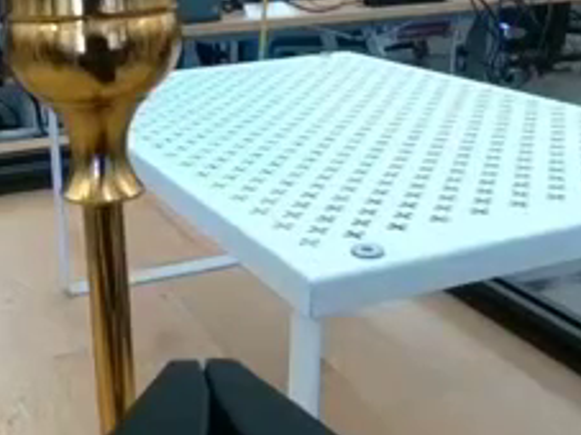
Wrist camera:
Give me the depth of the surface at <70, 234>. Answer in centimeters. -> 63 cm
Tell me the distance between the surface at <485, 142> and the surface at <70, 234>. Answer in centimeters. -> 36 cm
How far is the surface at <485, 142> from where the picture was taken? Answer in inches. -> 15 in
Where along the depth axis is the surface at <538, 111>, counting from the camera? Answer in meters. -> 0.43 m
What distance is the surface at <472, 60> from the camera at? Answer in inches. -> 124 in
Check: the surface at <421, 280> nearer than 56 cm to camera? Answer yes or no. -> Yes
